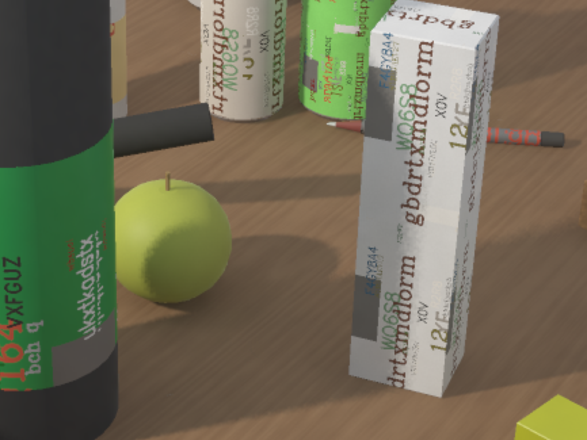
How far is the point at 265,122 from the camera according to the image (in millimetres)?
1107

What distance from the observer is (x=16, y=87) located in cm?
70.8

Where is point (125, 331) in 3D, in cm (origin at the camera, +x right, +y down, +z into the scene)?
(-8.7, 5.7, 90.0)

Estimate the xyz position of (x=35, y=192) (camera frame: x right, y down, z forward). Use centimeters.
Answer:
(-10.9, -1.1, 73.5)

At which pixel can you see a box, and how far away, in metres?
(420,192), 0.807 metres

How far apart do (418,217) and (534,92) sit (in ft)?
1.199

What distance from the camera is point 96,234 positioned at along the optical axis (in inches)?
30.25

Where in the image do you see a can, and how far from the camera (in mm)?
[346, 8], 1066 mm

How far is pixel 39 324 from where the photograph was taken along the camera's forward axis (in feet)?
2.521

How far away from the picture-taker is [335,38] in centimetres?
107.8

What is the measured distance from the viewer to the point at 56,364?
783mm

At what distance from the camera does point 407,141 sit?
797 millimetres

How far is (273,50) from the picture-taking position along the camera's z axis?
3.555 ft
